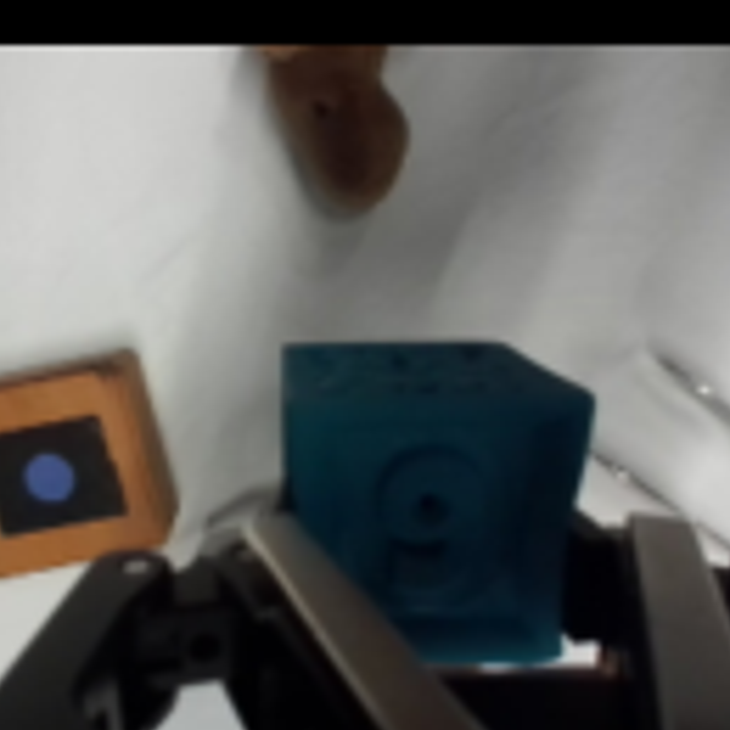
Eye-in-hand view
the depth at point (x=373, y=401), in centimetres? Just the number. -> 12.4
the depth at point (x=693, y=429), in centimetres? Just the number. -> 35.5
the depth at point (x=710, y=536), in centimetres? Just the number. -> 36.4
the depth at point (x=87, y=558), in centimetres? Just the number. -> 29.5
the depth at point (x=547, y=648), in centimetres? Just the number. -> 13.5
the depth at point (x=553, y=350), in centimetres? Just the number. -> 34.1
